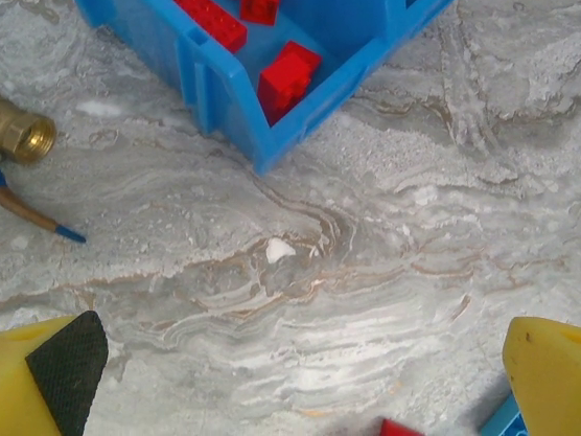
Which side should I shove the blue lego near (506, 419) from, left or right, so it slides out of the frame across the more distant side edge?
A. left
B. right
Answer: B
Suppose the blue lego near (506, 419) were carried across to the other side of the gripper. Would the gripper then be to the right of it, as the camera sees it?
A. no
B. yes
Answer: B
